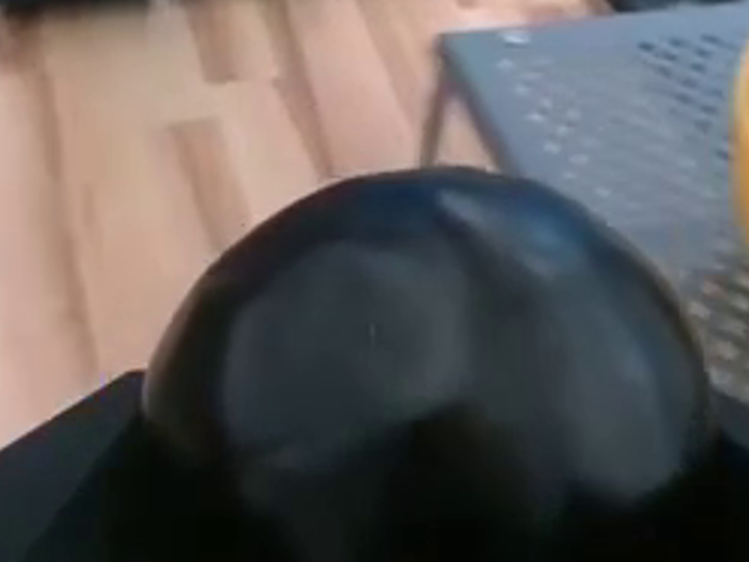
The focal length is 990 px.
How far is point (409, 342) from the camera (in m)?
0.078
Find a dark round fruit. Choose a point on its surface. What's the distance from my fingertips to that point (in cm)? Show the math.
Where the fingertips would meet: pixel (428, 413), depth ≈ 10.9 cm
Dark round fruit: pixel (433, 436), depth ≈ 7.6 cm
Ahead = object depth − fingertip depth = 7.6 − 10.9 = -3.3 cm
Right of the fingertips ≈ -0.3 cm
Down from the fingertips ≈ -0.4 cm
Straight-line distance = √(ahead² + right² + down²) = √((-3.3)² + (-0.3)² + (-0.4)²) = 3.3 cm
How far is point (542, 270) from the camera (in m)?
0.082
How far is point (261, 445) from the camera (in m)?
0.079
